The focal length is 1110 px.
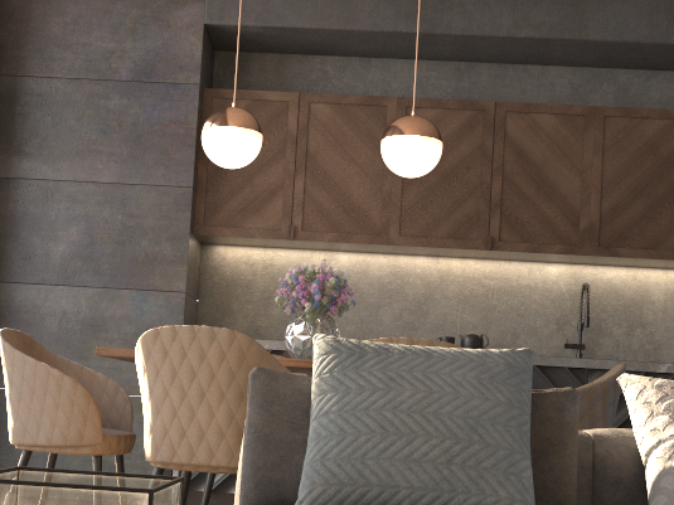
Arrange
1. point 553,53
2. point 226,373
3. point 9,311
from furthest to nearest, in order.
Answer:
point 553,53, point 9,311, point 226,373

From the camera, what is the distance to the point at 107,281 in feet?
20.6

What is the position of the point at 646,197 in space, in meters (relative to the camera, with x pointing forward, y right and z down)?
(6.44, 1.76, -0.31)

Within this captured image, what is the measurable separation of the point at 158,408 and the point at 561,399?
1.40m

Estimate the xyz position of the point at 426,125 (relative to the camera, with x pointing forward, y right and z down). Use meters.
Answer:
(4.28, 0.34, -0.48)

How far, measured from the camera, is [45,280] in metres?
6.28

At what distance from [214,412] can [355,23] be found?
356cm

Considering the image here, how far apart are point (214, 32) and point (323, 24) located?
0.65 meters

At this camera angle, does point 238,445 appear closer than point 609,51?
Yes

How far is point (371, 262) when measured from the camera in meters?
6.75

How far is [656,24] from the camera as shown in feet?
21.1

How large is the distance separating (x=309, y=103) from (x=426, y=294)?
1.33 metres

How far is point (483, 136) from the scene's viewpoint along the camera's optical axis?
6.50m

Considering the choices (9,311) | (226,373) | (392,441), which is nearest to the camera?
(392,441)

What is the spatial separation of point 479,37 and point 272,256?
5.75 feet

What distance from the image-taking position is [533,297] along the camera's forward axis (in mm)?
6708

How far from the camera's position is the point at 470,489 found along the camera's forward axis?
231 cm

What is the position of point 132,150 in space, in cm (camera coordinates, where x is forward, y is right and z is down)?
(638, -117, -58)

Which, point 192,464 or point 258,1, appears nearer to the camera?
point 192,464

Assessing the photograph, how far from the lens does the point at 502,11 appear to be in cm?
645

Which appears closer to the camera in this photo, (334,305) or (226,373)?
(226,373)

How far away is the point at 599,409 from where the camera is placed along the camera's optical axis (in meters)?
3.94

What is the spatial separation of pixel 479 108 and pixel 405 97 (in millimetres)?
432
